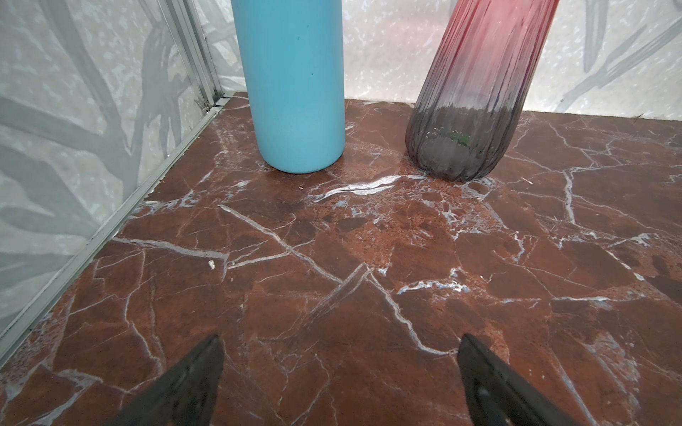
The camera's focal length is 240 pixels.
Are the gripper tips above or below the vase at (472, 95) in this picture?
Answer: The gripper tips appear below the vase at (472, 95) in the picture.
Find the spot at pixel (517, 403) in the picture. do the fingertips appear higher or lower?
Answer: In the picture, the fingertips appear higher than the spot at pixel (517, 403).
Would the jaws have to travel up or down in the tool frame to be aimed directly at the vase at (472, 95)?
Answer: Move the gripper up.
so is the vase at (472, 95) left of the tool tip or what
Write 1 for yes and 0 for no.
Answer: 0
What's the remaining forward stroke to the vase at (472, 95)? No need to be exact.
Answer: It's 17 centimetres.
